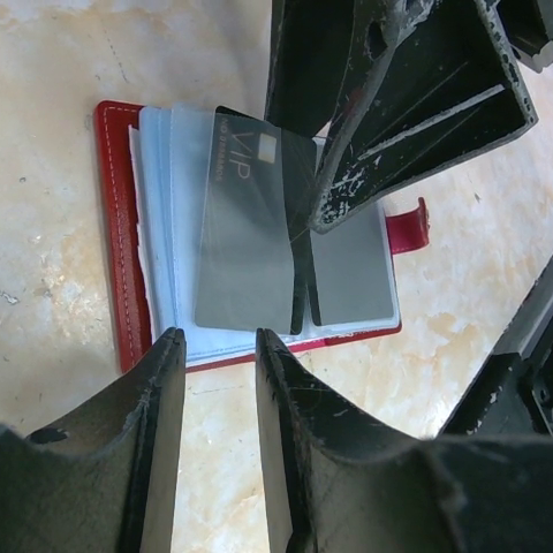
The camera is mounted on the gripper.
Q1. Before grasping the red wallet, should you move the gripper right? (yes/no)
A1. no

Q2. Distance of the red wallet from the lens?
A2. Around 18.8 cm.

